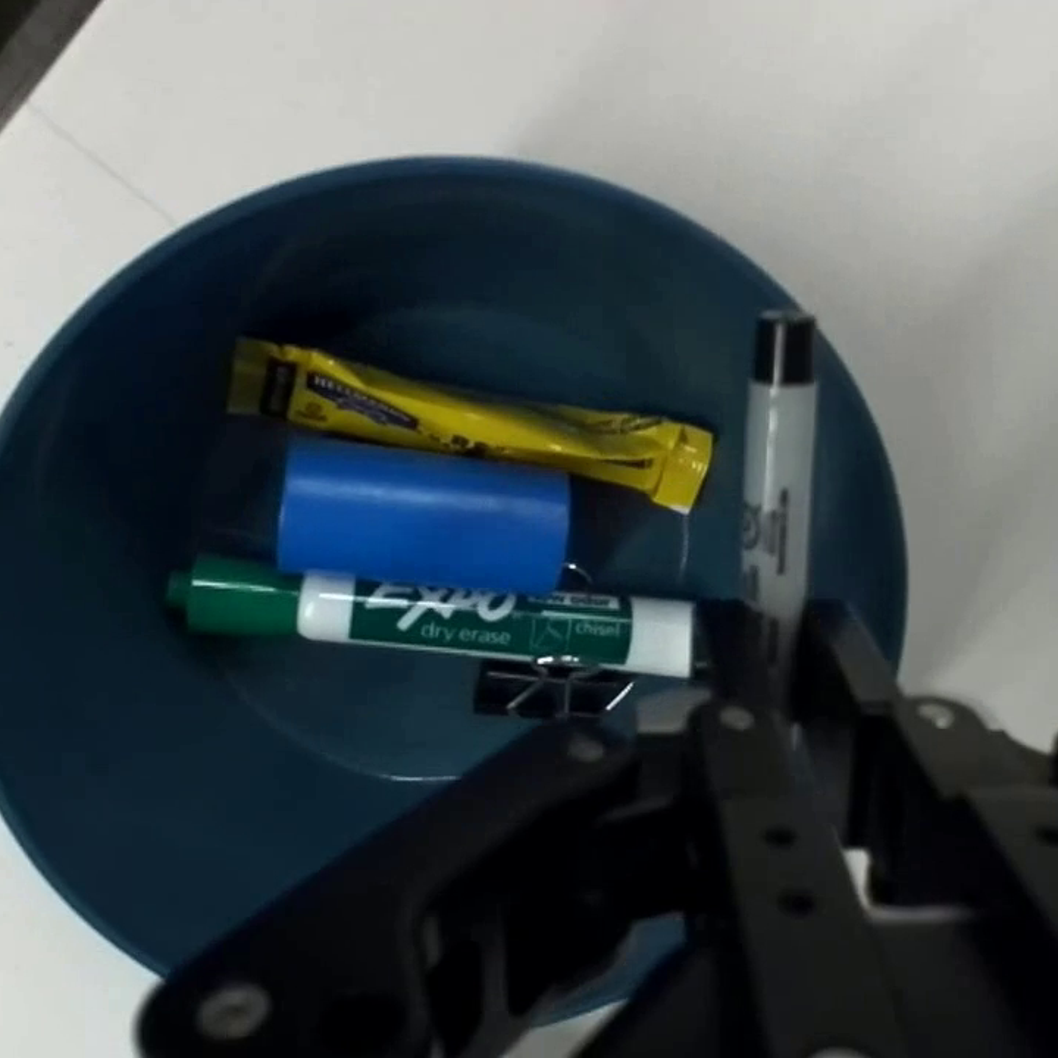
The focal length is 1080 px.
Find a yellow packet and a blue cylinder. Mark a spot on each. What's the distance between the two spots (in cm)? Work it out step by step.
Yellow packet: at (301, 387), depth ≈ 22.7 cm
Blue cylinder: at (393, 516), depth ≈ 22.5 cm
Offset across the image ≈ 3.4 cm
Depth offset = 22.7 − 22.5 = 0.2 cm
Straight-line distance = √(offset across the image² + depth offset²) = √(3.4² + 0.2²) = 3.4 cm
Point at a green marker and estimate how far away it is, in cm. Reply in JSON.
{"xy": [588, 629], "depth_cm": 24.5}
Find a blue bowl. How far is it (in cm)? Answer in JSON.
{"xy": [197, 761], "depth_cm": 23.6}
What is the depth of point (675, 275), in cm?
20.6
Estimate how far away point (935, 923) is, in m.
0.095
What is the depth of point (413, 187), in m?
0.180
